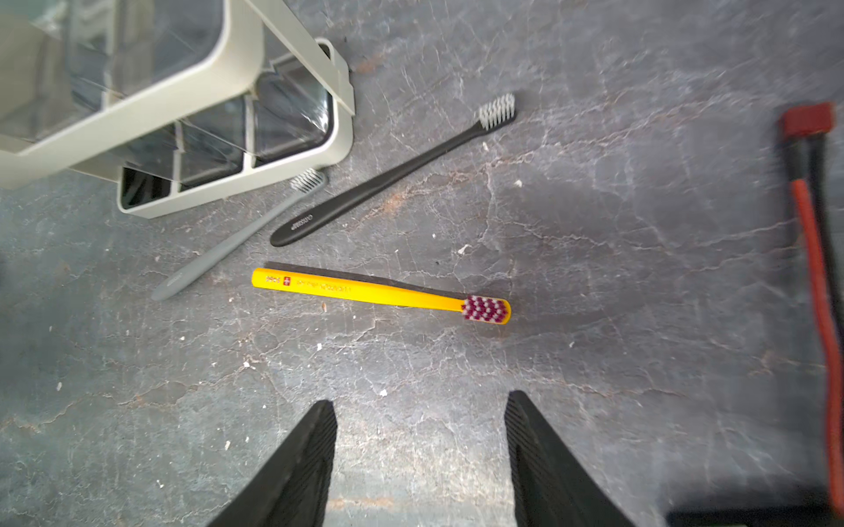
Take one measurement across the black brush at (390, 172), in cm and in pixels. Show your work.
Real span ≈ 18.2 cm
Edge pixels: (270, 239), (515, 104)
Span in the image = √((515 - 270)² + (239 - 104)²) = 280 px
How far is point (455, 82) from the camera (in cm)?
19.3
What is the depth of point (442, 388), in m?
0.171
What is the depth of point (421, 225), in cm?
18.8
